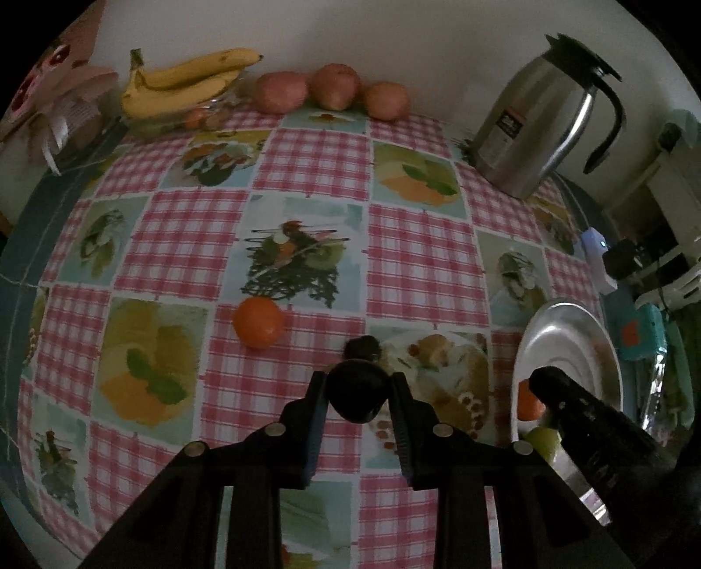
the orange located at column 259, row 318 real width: 4 cm
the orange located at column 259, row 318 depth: 18 cm
